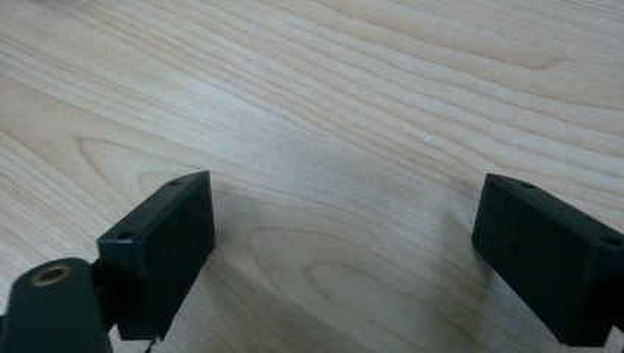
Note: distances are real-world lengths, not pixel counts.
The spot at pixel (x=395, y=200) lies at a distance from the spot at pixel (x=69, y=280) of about 8.8 cm.
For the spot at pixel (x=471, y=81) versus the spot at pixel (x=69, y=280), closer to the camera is the spot at pixel (x=69, y=280).
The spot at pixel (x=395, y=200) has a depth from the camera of 10.7 cm.
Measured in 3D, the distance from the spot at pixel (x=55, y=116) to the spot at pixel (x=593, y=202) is 19.9 cm.
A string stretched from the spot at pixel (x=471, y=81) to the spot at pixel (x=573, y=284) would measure 9.3 cm.
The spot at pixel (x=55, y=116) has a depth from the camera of 12.4 cm.
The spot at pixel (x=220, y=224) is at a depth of 10.4 cm.
